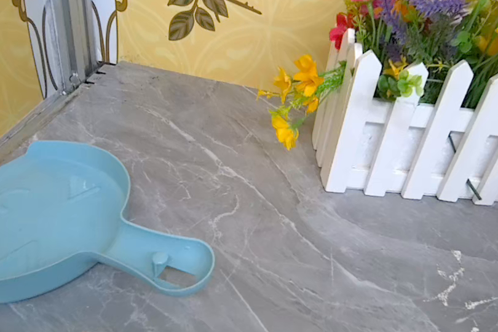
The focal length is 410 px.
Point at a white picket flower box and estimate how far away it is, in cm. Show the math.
Location: (382, 145)
Endpoints: (434, 195), (464, 61)
Size in pixels = √((464 - 434)² + (195 - 61)²) = 137 px
Real size ≈ 11.9 cm
Distance from the camera = focal length · real size / size in pixels = 410 · 11.9 / 137 = 35.6 cm
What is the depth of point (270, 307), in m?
0.261
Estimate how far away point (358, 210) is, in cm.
35.1
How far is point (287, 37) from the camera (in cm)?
49.7
